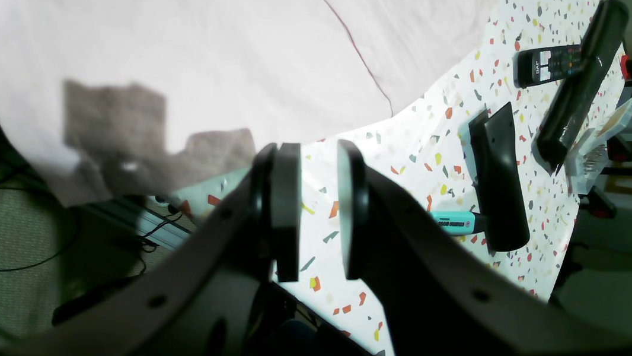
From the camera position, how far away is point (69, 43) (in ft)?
0.536

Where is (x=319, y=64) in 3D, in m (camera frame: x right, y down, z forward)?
(0.003, -0.087, 0.247)

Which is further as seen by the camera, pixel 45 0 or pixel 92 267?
pixel 92 267

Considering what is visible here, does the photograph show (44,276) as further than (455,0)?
Yes

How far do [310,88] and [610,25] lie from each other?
0.542 metres

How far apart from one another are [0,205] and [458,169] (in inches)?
35.35

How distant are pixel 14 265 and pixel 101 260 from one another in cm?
16.5

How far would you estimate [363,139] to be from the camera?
11.25 inches

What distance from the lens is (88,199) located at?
0.595 feet

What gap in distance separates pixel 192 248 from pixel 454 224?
331mm

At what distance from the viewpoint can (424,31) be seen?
0.311 metres

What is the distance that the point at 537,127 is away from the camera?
455mm

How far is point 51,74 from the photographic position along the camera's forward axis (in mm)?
161

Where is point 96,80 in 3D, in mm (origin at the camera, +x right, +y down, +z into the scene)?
(-118, -52, 172)

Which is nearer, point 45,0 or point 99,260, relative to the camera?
point 45,0

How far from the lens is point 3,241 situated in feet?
2.285

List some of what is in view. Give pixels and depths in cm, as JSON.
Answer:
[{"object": "T-shirt", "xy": [203, 47], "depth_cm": 19.8}, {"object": "remote", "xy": [549, 63], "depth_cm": 41.5}, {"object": "teal marker", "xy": [455, 221], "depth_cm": 35.0}, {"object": "black wedge", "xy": [498, 178], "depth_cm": 37.7}, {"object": "long black bar", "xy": [579, 84], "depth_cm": 46.6}]

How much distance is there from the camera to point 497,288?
59 mm
